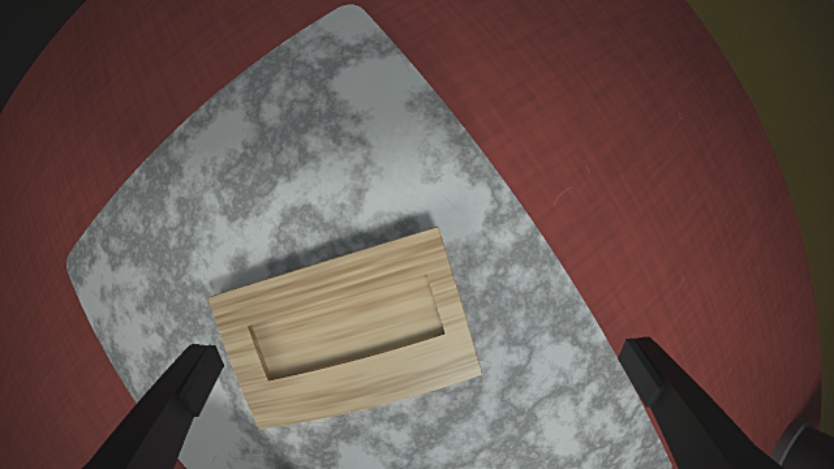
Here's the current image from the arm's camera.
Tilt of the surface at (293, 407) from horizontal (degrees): 0
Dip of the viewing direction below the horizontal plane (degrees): 87
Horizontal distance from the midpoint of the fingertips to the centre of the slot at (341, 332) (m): 0.039
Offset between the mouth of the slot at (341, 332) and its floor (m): 0.006
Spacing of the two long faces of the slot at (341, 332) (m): 0.032
